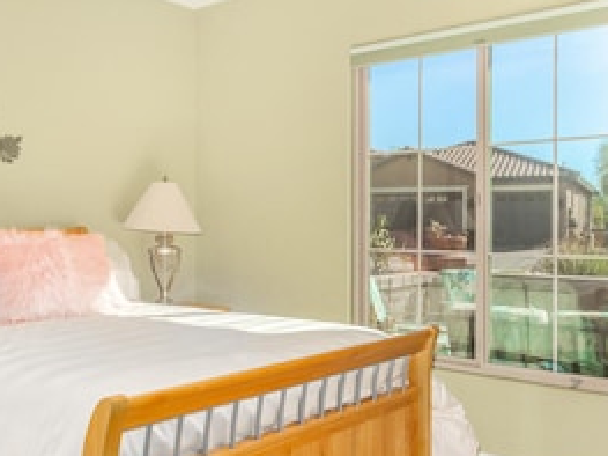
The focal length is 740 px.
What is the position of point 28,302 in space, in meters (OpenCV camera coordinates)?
(-1.15, 0.31, 2.96)

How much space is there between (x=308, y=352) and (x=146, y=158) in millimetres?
2554

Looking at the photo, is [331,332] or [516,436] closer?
[331,332]

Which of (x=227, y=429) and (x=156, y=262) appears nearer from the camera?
(x=227, y=429)

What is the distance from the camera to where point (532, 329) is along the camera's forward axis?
3.75 metres

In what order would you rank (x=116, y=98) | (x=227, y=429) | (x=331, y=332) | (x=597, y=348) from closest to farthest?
(x=227, y=429) < (x=331, y=332) < (x=597, y=348) < (x=116, y=98)

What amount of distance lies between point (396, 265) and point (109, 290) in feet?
5.20

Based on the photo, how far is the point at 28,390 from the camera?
6.10 feet

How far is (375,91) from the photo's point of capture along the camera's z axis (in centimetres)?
422

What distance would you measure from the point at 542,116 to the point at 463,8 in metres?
0.66

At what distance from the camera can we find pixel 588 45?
3597 millimetres

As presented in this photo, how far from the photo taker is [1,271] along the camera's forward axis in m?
2.95

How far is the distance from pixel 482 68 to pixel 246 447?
2542mm

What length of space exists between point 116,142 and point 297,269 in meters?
1.33

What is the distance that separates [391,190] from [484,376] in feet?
3.52

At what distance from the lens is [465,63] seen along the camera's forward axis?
3920 mm

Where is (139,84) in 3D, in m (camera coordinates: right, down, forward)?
(-1.03, -0.89, 4.52)

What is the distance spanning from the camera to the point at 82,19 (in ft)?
13.6

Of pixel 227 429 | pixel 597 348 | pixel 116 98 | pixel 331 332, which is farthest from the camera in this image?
pixel 116 98

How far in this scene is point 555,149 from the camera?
367 centimetres

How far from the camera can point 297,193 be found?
443 centimetres

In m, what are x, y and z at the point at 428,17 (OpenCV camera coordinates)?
(0.61, -1.08, 3.93)

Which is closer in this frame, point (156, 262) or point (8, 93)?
point (8, 93)
